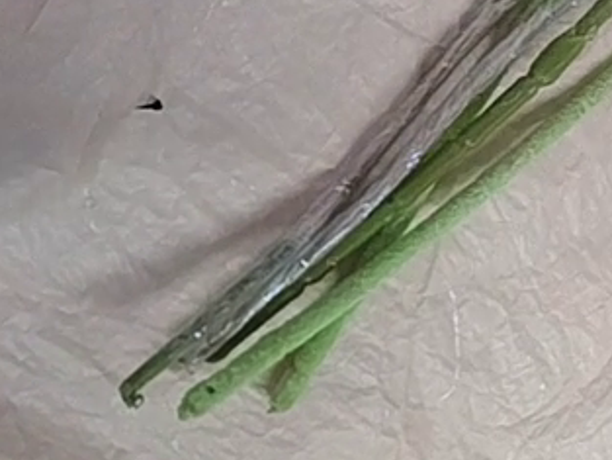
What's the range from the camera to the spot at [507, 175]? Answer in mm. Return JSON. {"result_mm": 193}
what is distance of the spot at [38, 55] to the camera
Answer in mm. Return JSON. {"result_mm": 155}
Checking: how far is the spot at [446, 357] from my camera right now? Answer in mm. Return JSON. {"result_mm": 200}
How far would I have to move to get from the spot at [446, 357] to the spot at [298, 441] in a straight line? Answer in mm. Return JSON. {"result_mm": 52}
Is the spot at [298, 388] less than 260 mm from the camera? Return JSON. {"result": true}
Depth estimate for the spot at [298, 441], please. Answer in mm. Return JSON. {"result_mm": 193}
